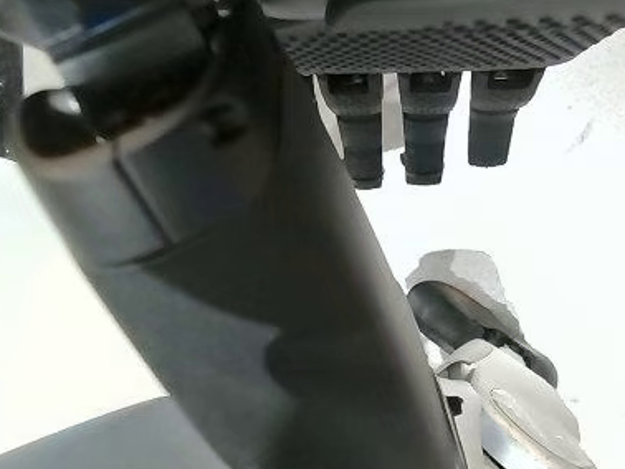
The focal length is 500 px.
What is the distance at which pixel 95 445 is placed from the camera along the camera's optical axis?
95 mm

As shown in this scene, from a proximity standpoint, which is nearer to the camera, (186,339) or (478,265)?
(186,339)

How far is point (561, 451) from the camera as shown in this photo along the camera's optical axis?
11.07 inches

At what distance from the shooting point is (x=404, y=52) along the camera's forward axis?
87 mm

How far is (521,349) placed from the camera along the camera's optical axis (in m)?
0.553

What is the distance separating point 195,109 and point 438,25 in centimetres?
3.5

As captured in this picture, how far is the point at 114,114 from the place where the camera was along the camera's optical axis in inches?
2.02

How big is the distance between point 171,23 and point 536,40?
52mm

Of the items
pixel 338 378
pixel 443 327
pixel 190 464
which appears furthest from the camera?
pixel 443 327

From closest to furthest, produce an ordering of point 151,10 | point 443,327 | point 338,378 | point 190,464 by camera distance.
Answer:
point 151,10
point 338,378
point 190,464
point 443,327

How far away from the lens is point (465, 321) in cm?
56.0

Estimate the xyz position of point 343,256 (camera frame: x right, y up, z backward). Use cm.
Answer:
(0.4, -0.3, -6.7)

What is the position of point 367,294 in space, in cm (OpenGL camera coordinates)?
(0.8, -0.9, -7.0)

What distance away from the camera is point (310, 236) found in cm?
6.3

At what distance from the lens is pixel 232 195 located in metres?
0.055

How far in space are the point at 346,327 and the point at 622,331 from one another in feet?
2.023

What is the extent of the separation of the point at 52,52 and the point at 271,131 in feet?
0.071

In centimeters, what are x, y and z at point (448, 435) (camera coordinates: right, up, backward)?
(2.8, -4.2, -10.0)

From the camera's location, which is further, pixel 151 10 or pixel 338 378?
pixel 338 378

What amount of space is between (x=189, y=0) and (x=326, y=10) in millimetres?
17

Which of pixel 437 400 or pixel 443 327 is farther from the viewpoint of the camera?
pixel 443 327

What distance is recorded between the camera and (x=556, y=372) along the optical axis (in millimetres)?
566

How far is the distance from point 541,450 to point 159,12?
301 mm
